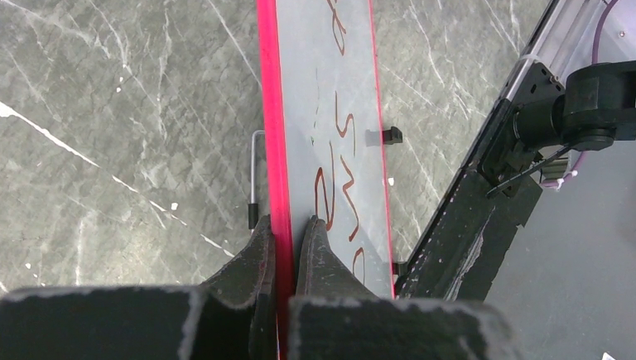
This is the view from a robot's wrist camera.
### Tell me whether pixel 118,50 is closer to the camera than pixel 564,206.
Yes.

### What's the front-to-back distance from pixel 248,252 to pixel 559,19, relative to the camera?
My estimate is 44.6 centimeters.

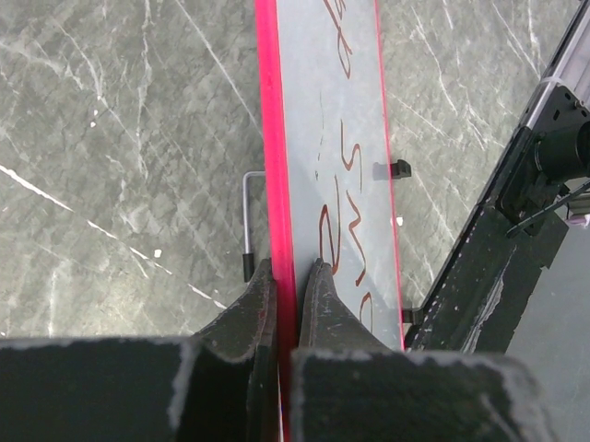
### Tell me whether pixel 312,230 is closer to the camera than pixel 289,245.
No.

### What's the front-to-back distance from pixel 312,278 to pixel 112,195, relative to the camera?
My estimate is 22.4 centimeters.

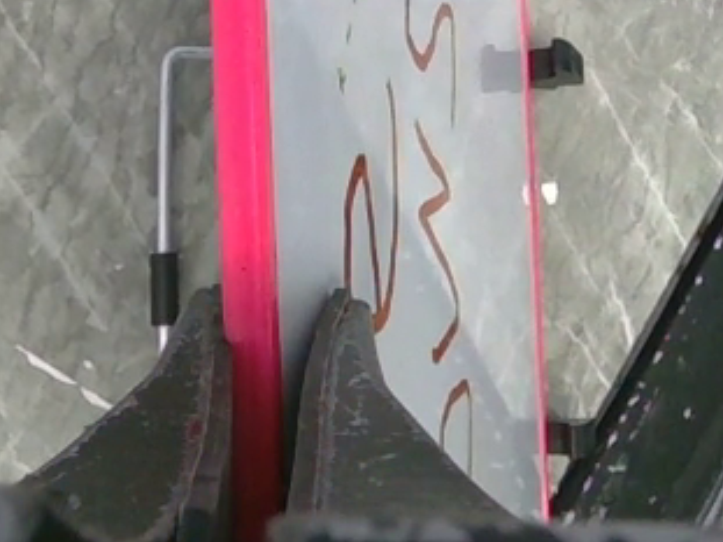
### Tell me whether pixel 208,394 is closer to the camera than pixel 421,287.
Yes.

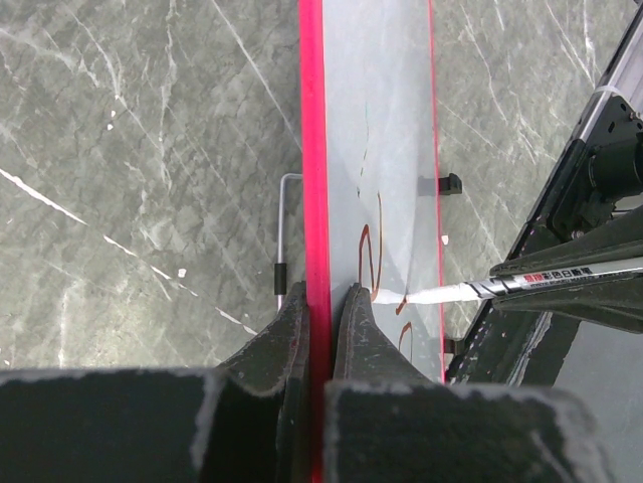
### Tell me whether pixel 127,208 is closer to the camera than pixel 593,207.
Yes.

